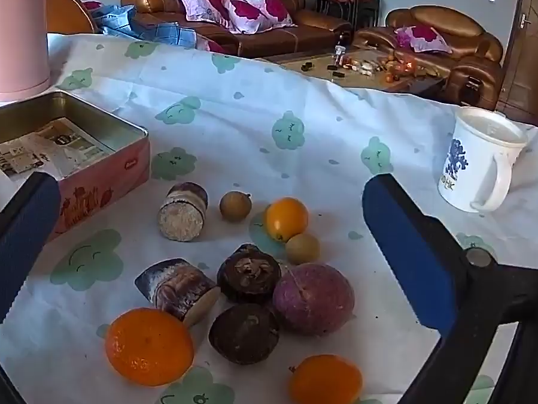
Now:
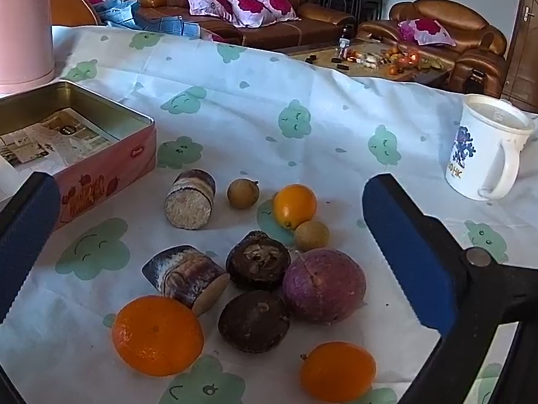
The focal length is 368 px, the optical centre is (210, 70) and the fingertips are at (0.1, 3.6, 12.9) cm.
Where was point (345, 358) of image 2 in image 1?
[332, 371]
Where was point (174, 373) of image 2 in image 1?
[165, 383]
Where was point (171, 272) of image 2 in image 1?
[163, 285]
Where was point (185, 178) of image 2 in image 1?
[178, 191]
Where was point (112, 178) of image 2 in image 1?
[106, 190]
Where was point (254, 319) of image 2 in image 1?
[244, 332]
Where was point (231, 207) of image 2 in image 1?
[224, 219]
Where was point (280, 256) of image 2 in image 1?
[270, 269]
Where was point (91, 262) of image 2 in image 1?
[85, 273]
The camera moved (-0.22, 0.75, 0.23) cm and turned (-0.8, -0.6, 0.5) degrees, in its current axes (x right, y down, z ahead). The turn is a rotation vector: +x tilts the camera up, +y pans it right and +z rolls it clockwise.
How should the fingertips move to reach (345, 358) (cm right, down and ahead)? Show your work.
In image 1: (332, 371)
Lens distortion: too large to triangulate
Estimated depth: about 13.6 cm
Right of the camera: about 6.9 cm
Down from the camera: about 14.8 cm
From the fingertips = (right, down, depth) - fingertips = (6.9, 14.8, 13.6) - (0.1, 3.6, 12.9) = (6.8, 11.2, 0.7) cm
Between the fingers? no
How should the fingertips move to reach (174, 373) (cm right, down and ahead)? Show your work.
In image 1: (165, 383)
Lens distortion: too large to triangulate
Estimated depth: about 13.9 cm
Right of the camera: about -1.8 cm
Down from the camera: about 15.4 cm
From the fingertips = (right, down, depth) - fingertips = (-1.8, 15.4, 13.9) - (0.1, 3.6, 12.9) = (-1.9, 11.8, 1.0) cm
Between the fingers? no
